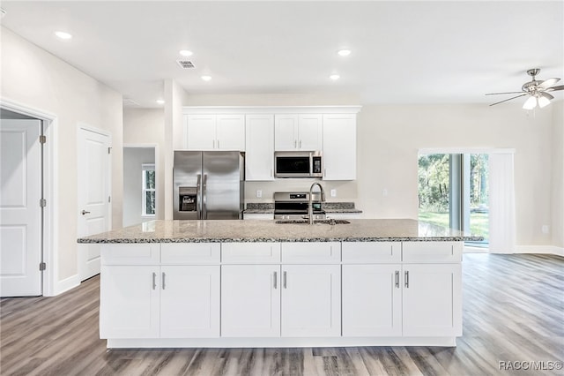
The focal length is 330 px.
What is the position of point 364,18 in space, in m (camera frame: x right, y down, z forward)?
(0.72, -1.49, 2.88)

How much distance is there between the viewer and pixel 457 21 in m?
2.93

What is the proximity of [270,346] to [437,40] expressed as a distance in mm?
3246

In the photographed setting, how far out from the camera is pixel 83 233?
13.8 feet

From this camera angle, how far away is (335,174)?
16.8ft

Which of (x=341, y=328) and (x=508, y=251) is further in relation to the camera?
(x=508, y=251)

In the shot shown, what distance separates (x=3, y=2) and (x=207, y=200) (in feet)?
9.08

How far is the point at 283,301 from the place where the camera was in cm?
241

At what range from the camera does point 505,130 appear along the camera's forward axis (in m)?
5.94

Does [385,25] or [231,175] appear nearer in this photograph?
[385,25]

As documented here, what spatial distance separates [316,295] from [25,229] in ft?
11.2

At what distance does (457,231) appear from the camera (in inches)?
99.7

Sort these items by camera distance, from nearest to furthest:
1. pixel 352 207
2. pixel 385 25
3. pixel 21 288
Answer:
pixel 385 25, pixel 21 288, pixel 352 207

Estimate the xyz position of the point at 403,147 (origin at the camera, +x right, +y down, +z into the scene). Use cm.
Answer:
(219, -72, 593)

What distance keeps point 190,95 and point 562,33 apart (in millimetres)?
4681

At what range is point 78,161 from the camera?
4.14 meters

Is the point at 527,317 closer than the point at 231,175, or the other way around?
the point at 527,317

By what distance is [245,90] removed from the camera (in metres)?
5.07

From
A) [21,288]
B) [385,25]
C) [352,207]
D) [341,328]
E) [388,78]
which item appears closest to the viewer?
[341,328]

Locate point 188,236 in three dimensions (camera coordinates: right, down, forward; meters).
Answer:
(-0.67, 0.35, 2.35)

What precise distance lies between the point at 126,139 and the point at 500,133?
688cm

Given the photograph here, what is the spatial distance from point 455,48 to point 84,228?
490cm

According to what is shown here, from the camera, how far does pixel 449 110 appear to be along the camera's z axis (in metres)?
5.91
